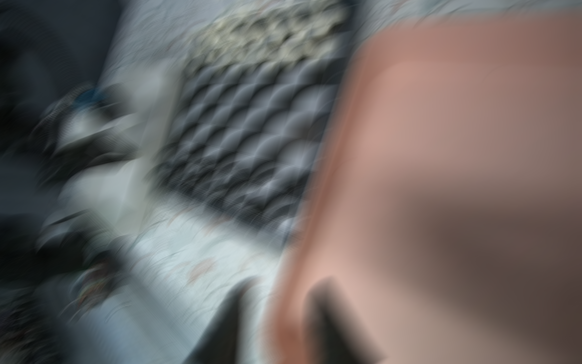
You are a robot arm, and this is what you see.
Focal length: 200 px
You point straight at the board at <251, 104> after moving 3 centimeters left and 5 centimeters up.
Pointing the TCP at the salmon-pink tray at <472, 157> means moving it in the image up.
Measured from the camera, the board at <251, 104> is 25 centimeters away.
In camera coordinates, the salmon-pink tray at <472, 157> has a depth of 15 centimeters.
